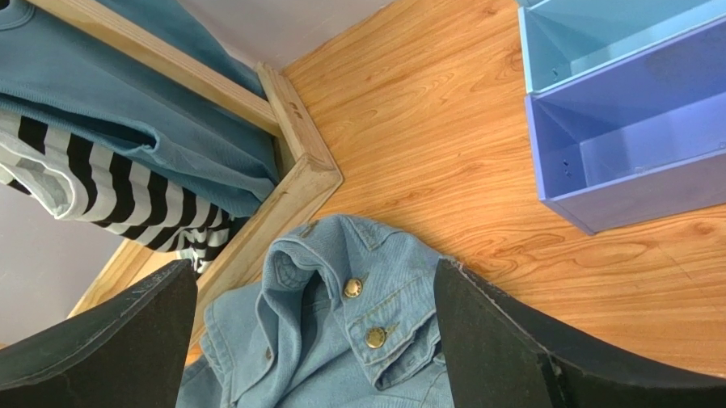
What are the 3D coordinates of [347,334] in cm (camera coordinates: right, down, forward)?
(-1.4, 10.7, 42.7)

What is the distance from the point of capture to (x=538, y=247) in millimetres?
387

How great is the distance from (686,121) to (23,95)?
0.446m

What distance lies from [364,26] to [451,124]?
226mm

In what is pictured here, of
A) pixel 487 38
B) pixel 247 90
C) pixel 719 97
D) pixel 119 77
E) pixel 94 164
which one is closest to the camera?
pixel 719 97

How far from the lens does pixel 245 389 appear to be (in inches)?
18.89

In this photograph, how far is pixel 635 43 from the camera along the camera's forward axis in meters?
0.392

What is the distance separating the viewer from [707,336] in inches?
11.91

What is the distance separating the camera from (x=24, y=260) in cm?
81.8

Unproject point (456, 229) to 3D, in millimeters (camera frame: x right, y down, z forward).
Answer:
(76, 21, 441)

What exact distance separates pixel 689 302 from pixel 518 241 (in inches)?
4.53

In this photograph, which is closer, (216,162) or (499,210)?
(499,210)

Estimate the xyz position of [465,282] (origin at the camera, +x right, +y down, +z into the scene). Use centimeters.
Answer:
(2.3, 1.8, 12.2)

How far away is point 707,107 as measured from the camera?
13.49 inches

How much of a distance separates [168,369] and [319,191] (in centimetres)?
44.1

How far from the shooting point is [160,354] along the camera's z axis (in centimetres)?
11.3

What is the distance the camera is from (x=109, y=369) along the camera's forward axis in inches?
3.38

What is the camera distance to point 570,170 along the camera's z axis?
0.356m

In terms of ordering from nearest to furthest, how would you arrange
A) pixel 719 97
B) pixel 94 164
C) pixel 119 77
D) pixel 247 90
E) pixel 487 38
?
pixel 719 97 < pixel 94 164 < pixel 119 77 < pixel 487 38 < pixel 247 90

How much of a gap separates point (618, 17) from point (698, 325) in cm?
21.2

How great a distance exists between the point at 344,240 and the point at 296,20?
34.0 centimetres

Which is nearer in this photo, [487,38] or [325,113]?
[487,38]
